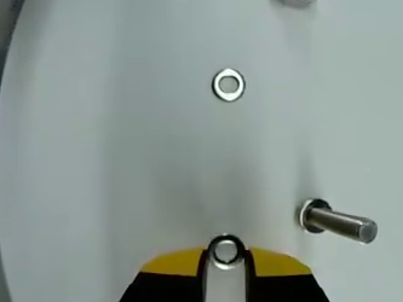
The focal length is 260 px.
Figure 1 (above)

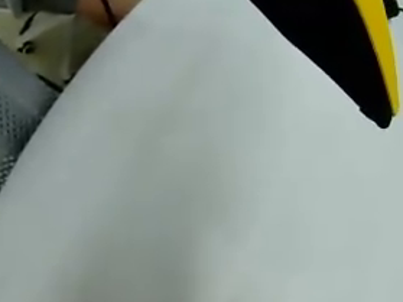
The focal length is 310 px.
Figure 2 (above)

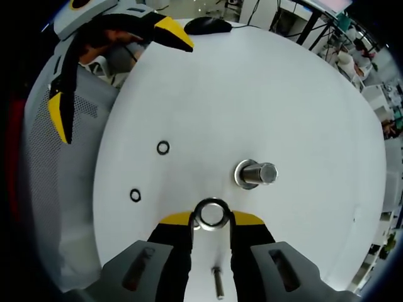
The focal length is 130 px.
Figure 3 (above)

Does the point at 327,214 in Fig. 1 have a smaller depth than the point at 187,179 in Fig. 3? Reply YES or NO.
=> YES.
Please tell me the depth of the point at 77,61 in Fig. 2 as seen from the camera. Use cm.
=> 97.1 cm.
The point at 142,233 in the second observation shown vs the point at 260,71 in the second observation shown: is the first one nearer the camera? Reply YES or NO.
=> YES.
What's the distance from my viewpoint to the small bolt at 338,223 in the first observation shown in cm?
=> 9.3 cm.
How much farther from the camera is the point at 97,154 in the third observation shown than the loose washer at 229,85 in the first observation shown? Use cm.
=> 3.3 cm.
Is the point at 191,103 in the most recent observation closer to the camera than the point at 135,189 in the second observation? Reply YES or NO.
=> NO.
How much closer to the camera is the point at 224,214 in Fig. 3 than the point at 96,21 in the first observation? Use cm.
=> 3.4 cm.
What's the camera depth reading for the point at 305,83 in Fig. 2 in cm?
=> 17.1 cm.
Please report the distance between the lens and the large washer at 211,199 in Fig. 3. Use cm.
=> 12.3 cm.
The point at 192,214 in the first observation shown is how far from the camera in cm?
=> 13.6 cm.
